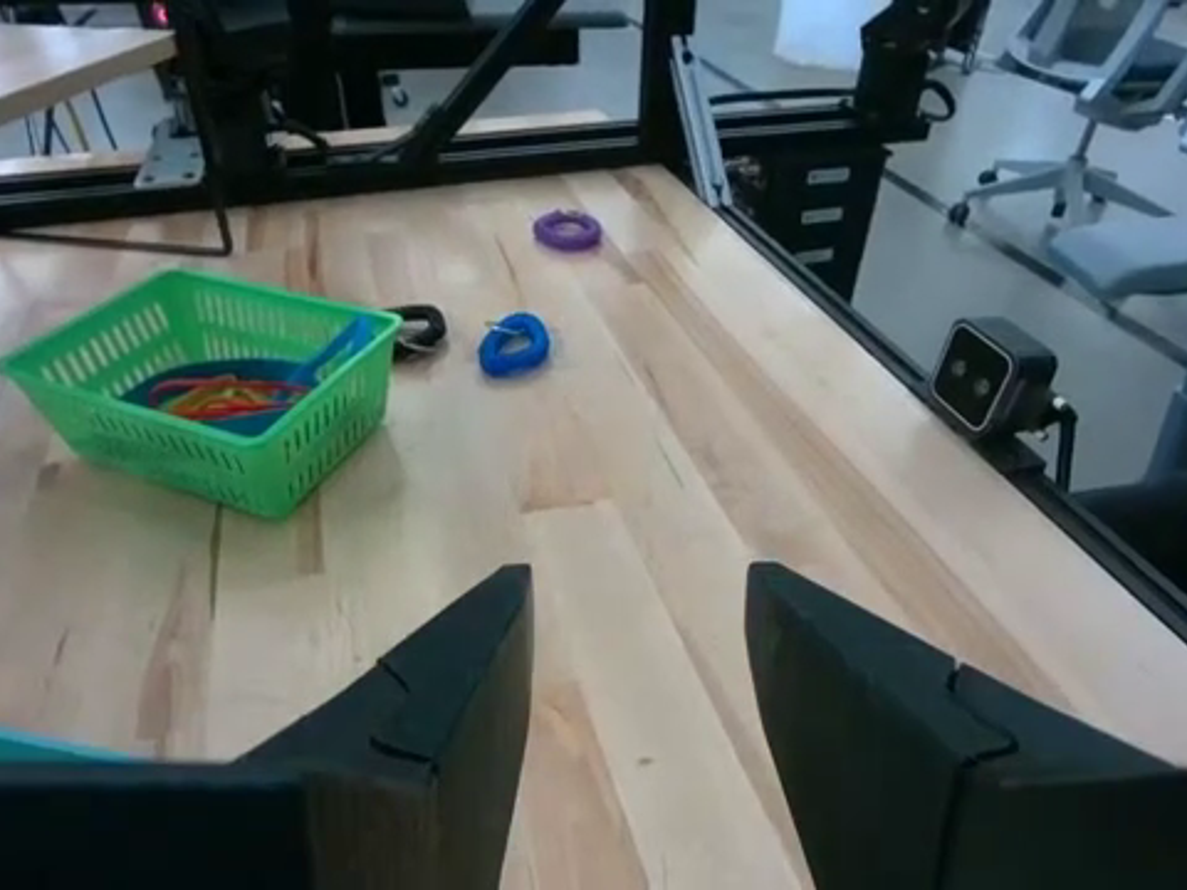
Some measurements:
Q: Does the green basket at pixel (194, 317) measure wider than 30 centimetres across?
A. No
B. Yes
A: A
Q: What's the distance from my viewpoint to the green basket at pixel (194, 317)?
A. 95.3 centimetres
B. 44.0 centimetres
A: B
